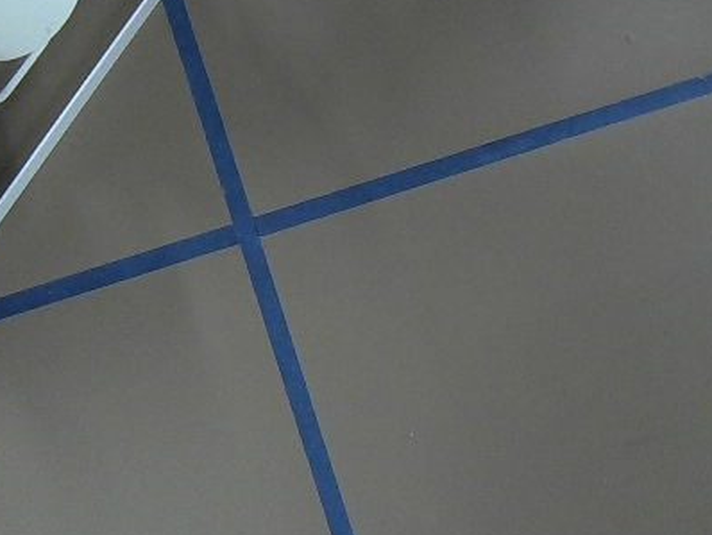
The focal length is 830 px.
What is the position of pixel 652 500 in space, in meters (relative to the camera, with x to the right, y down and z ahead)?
(0.141, 0.110, 0.401)

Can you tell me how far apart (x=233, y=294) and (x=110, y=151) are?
89mm

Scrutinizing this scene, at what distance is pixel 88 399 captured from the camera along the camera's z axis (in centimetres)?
38.6

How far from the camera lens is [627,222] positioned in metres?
0.402

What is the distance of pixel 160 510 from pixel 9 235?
145 millimetres

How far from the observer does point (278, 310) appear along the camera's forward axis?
392 millimetres

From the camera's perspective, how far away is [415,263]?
0.396 meters

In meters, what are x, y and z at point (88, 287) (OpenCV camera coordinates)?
(-0.124, 0.009, 0.387)

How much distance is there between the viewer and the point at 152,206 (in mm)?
389

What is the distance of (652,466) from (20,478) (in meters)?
0.295

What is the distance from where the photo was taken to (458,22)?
399mm

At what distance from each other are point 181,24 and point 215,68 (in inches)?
1.05

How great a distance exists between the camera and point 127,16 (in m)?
0.389

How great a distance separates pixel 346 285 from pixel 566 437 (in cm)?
12.7

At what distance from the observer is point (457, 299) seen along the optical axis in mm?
397

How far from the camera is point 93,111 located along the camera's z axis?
38.8 cm

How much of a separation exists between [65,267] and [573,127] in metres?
0.250

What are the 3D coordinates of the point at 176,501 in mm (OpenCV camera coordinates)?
(-83, 108, 388)
